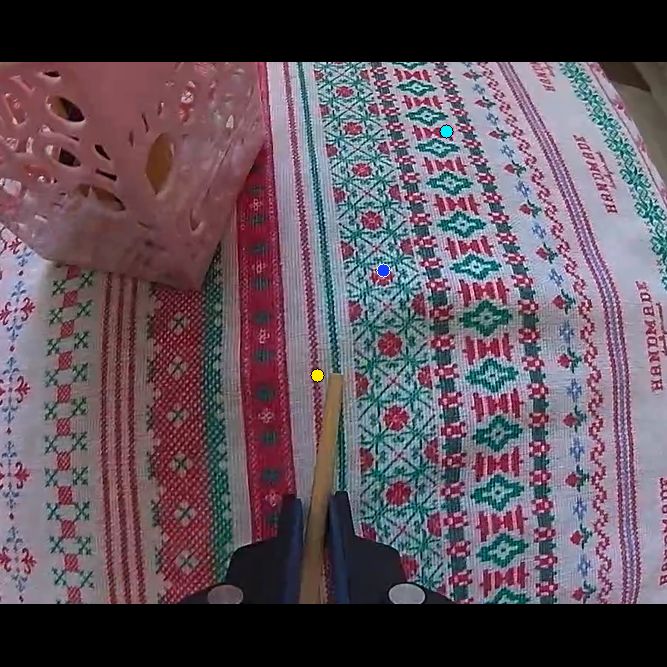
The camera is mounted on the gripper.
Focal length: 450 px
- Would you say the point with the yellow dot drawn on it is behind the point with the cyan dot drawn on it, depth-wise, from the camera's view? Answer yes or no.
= no
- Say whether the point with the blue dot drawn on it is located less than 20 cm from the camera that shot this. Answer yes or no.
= yes
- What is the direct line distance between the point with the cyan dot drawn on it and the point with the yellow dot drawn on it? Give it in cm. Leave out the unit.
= 10.1
